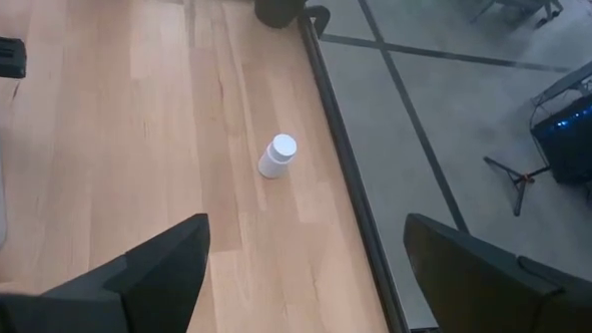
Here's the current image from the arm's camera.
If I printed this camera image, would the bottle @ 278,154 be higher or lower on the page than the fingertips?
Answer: In the camera image, the bottle @ 278,154 appears higher than the fingertips.
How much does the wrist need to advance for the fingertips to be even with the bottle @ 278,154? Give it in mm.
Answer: Around 346 mm to go.
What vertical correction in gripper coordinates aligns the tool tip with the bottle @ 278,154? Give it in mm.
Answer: You'd move 75 mm down.
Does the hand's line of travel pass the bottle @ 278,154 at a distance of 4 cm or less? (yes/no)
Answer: no
